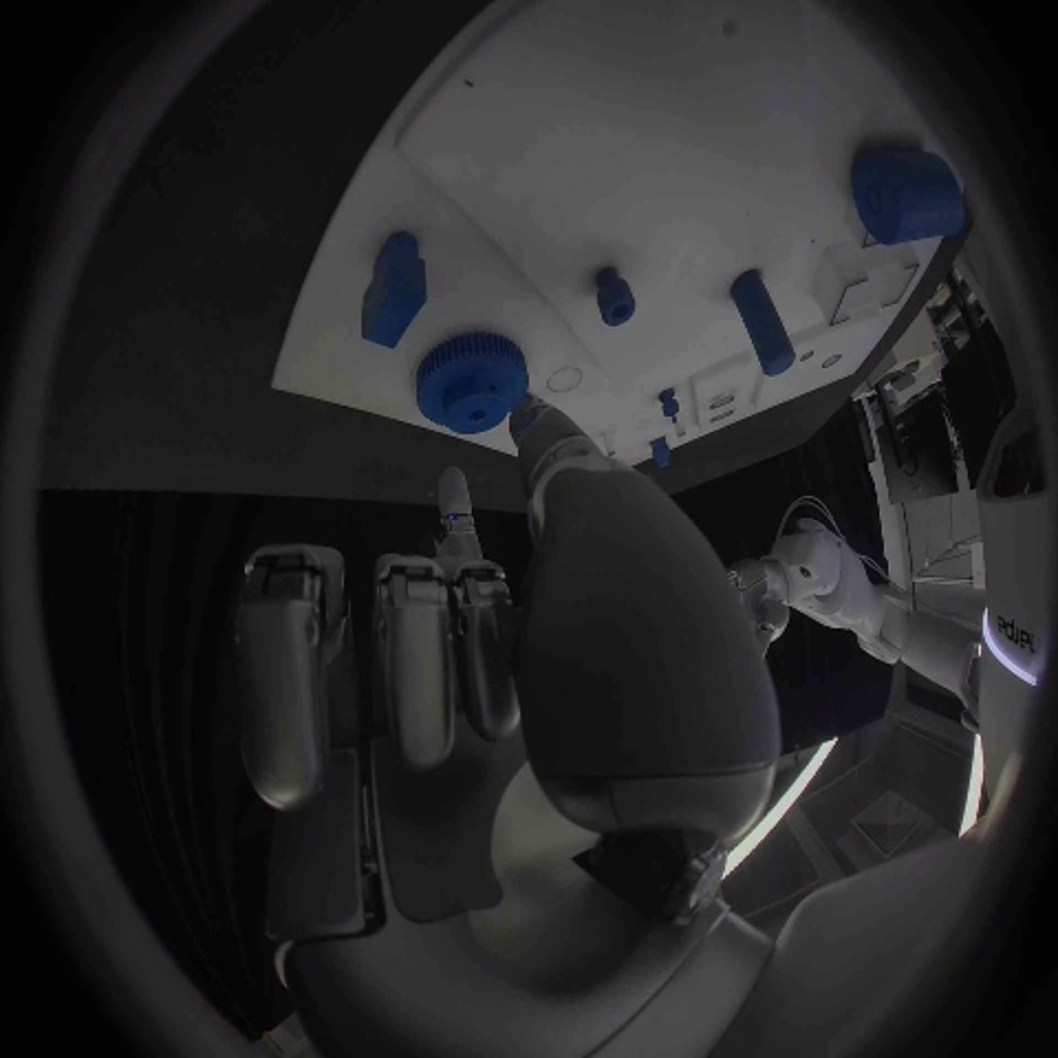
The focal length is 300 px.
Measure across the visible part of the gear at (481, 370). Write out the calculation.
True size ≈ 5.5 cm
Endpoints: (432, 420), (510, 342)
Apparent size = sqrt((510 - 432)^2 + (420 - 342)^2) = 110 px
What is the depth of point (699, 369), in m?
0.19
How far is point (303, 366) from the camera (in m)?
0.11
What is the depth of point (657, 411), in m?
0.24
